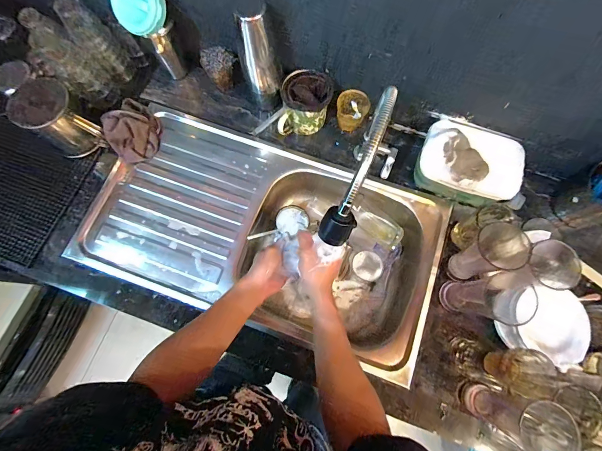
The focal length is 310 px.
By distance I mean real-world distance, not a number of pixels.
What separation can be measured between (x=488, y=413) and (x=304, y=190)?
597mm

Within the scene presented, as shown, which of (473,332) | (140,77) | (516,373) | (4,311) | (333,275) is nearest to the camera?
(333,275)

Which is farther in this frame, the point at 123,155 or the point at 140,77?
the point at 140,77

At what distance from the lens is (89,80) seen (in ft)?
2.091

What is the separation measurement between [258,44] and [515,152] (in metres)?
0.557

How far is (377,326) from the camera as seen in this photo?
2.307 feet

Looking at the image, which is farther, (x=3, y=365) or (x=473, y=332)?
(x=3, y=365)

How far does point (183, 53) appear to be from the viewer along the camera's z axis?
747mm

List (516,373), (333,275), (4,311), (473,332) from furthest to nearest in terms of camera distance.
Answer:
(4,311) → (473,332) → (516,373) → (333,275)

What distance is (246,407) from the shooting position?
36.9 cm

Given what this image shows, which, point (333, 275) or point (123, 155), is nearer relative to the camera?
point (333, 275)

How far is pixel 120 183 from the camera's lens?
2.259ft

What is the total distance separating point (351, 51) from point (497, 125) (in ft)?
1.116

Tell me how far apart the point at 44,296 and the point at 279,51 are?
4.069 feet

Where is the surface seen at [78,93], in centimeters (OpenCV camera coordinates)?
(-45.9, -27.3, 63.6)

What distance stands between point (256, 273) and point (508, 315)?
47.6 centimetres

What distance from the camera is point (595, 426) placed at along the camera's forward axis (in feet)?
1.665

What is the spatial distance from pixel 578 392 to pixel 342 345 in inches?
17.60

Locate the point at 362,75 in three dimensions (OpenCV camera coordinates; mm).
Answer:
(132, -324, 665)

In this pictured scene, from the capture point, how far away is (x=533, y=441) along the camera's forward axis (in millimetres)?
544

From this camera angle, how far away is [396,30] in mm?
603

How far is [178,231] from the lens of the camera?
2.142 ft

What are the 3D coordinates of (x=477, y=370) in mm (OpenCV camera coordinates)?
(348, 288, 609)
